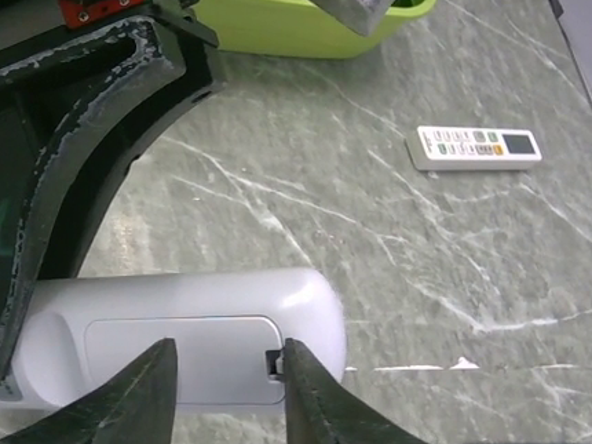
To back the gripper away from the white remote control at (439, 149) along the image's horizontal axis, should it move left or right?
a) left
b) right
=> a
Toward the white remote control at (439, 149), how far does the green tray at (254, 21) need to go in each camera direction: left/right, up/down, forward/back?
a) 16.7 centimetres right / 7.7 centimetres down / 7.7 centimetres forward
b) 16.7 centimetres left / 7.7 centimetres up / 7.7 centimetres forward
c) 16.7 centimetres left / 7.7 centimetres down / 7.7 centimetres forward
d) 16.7 centimetres right / 7.7 centimetres up / 7.7 centimetres forward
=> a
